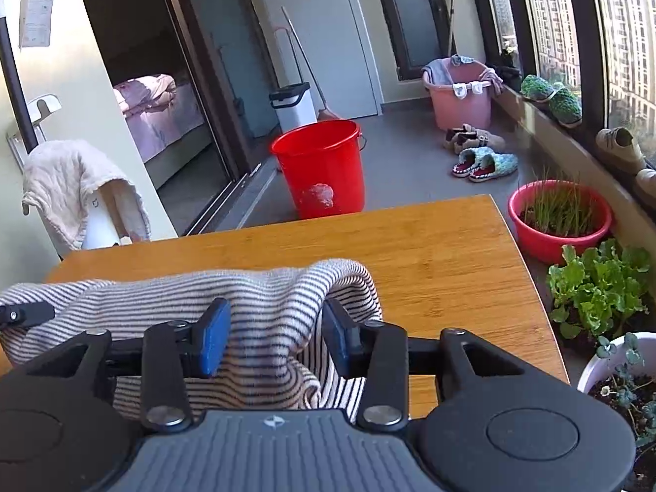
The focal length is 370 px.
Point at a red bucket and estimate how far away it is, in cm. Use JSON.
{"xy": [319, 167], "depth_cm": 122.3}
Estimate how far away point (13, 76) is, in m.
0.49
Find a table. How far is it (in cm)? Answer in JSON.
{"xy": [442, 241], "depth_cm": 29.6}
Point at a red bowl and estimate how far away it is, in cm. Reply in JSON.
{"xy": [558, 222], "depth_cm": 81.0}
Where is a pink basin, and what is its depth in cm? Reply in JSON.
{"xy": [461, 111], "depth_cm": 166.1}
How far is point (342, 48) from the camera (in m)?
2.23
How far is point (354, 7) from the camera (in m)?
2.07
